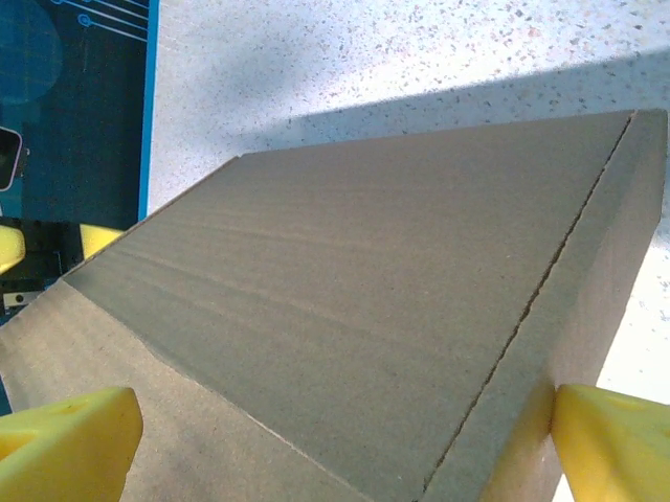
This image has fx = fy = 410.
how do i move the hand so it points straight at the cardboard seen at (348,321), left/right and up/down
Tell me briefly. It needs 2 mm to the right and 7 mm up.
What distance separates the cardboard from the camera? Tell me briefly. Around 111 mm.
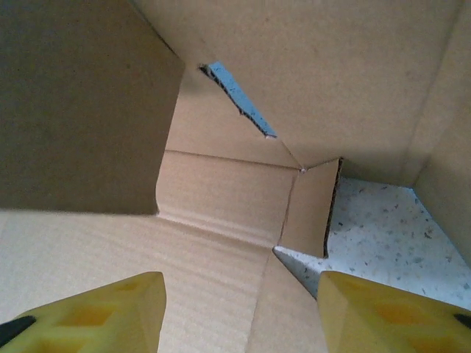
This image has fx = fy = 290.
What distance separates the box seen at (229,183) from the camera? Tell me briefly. Around 190 mm.
